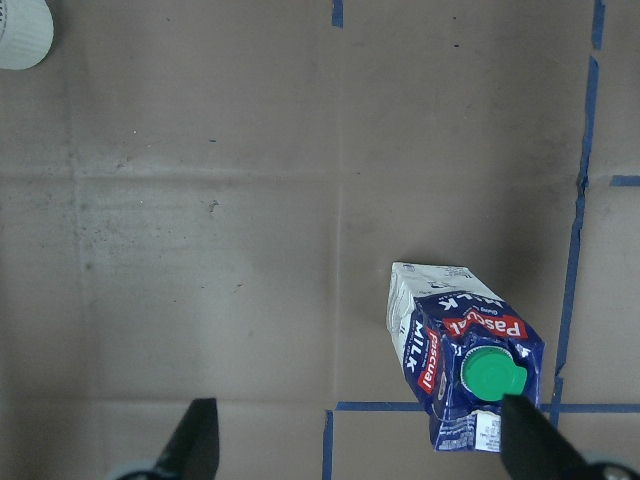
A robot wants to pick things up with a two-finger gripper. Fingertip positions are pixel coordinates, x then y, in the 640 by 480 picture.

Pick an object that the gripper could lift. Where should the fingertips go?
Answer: [[397, 363], [517, 395]]

